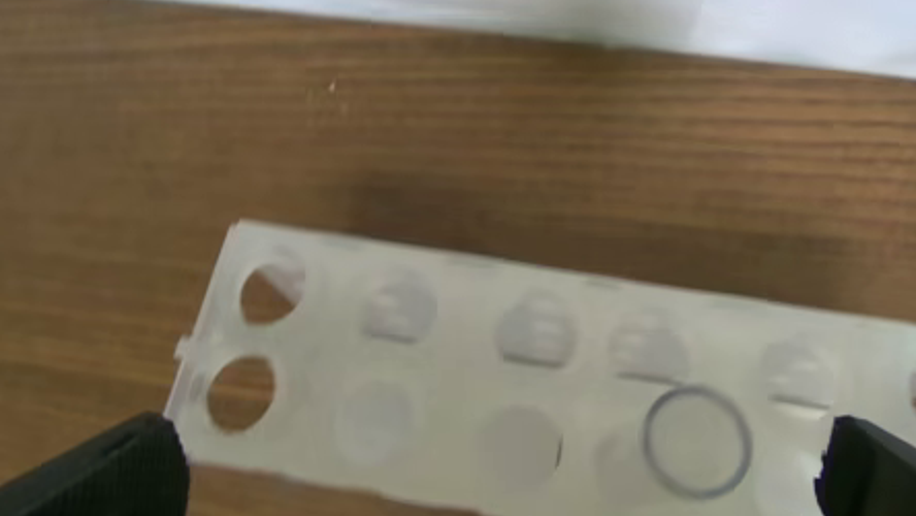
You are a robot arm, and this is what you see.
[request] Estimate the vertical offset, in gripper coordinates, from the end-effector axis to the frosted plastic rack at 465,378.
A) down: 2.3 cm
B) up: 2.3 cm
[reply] A)
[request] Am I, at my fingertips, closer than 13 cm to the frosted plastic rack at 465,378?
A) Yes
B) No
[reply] A)
